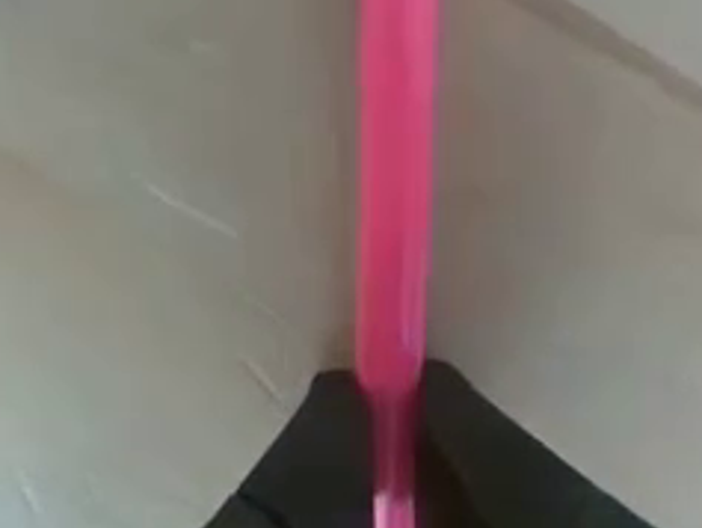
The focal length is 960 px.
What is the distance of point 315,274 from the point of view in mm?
96

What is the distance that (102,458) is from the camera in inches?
4.06

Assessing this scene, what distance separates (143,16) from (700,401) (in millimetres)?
69

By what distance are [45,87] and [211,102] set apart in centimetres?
1.5

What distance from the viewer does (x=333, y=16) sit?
87mm

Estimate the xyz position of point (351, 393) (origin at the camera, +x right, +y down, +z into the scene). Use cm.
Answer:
(0.0, 1.3, 9.8)

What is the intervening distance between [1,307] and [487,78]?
2.08 inches

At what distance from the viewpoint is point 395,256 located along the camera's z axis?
0.311 feet

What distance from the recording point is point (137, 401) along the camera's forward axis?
101 mm

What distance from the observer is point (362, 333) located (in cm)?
9.8

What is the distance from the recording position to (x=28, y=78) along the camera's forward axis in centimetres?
8.7

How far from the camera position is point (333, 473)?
8.0 cm

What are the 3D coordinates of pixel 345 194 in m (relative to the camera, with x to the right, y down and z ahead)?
(-0.001, -0.007, 0.093)

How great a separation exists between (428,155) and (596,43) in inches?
0.72

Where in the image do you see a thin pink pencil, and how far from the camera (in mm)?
(392, 152), 91 mm
